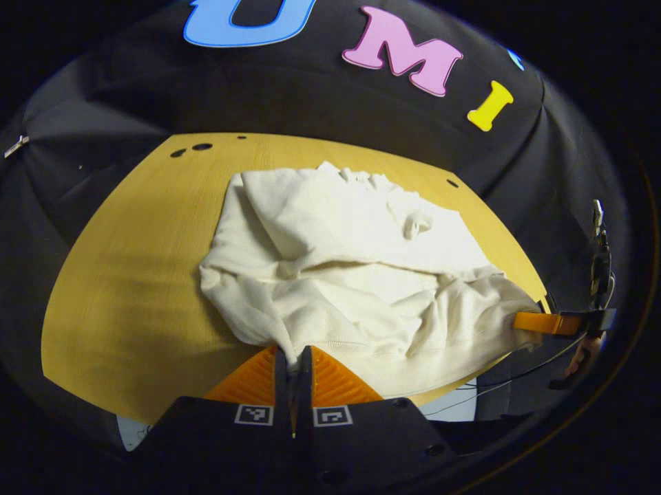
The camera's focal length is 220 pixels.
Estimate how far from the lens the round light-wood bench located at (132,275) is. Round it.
approximately 18 centimetres
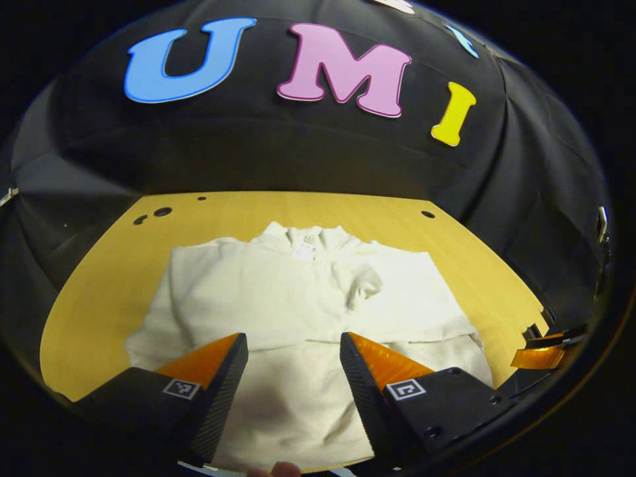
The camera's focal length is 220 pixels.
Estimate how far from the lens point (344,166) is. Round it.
approximately 60 centimetres
